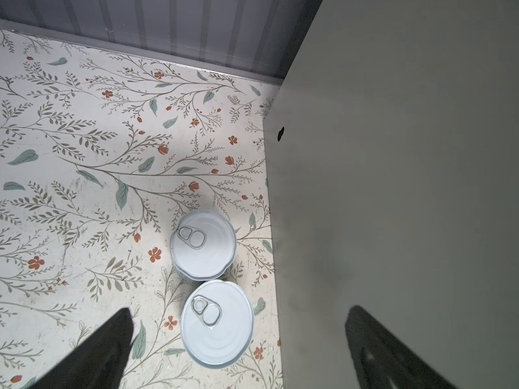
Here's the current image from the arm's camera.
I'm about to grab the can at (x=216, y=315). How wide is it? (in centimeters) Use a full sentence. The breadth of the can at (x=216, y=315) is about 7.4 cm.
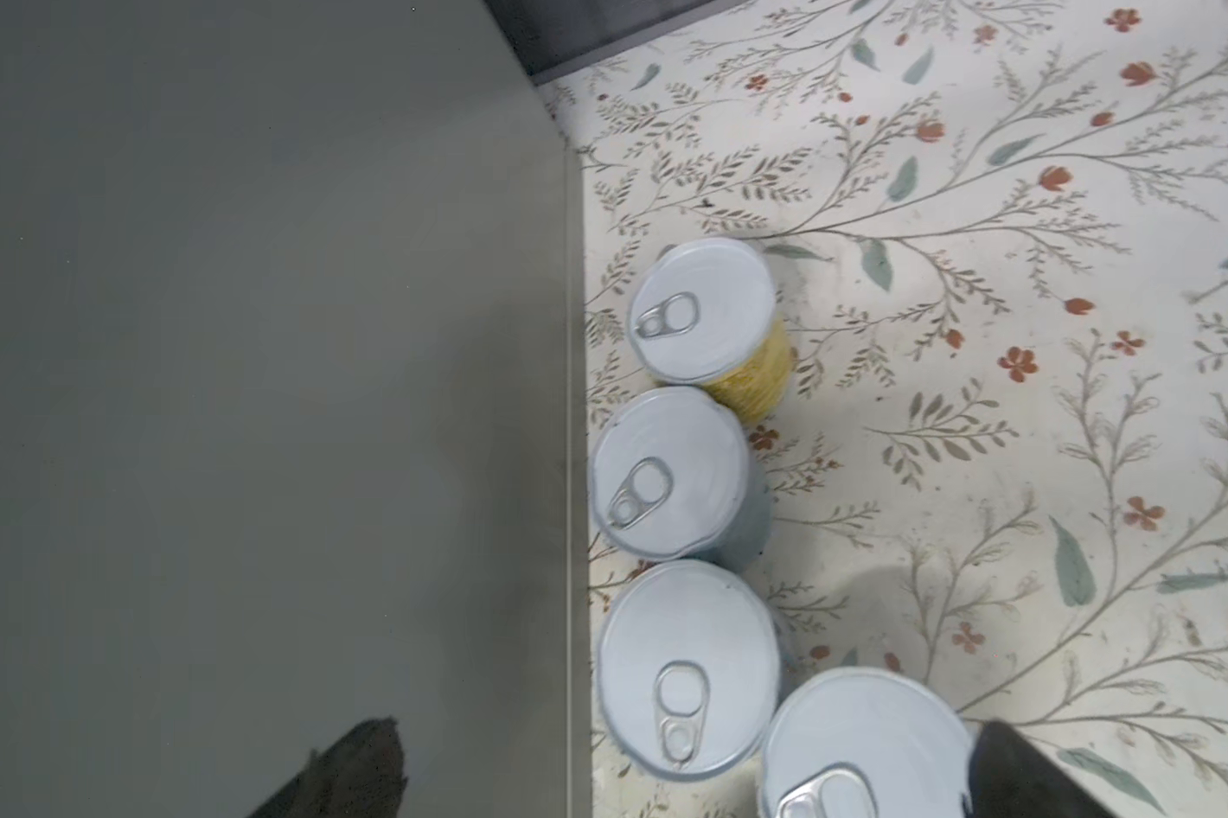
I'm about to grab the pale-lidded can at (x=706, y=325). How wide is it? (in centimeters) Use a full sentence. The breadth of the pale-lidded can at (x=706, y=325) is about 8.7 cm.
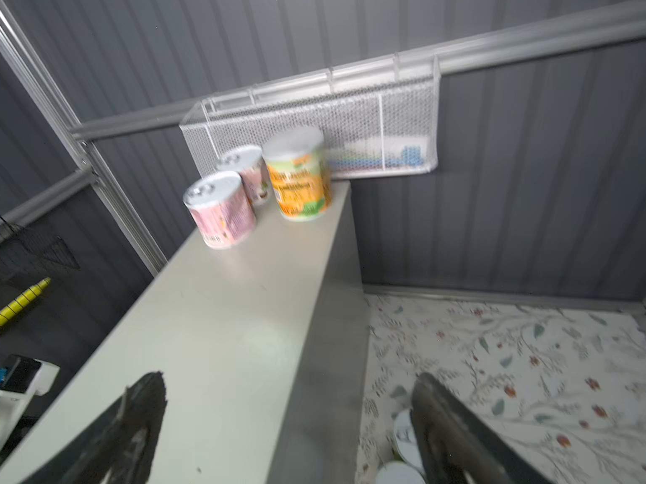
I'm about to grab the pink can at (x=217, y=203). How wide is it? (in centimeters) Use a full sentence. The breadth of the pink can at (x=217, y=203) is about 6.7 cm.
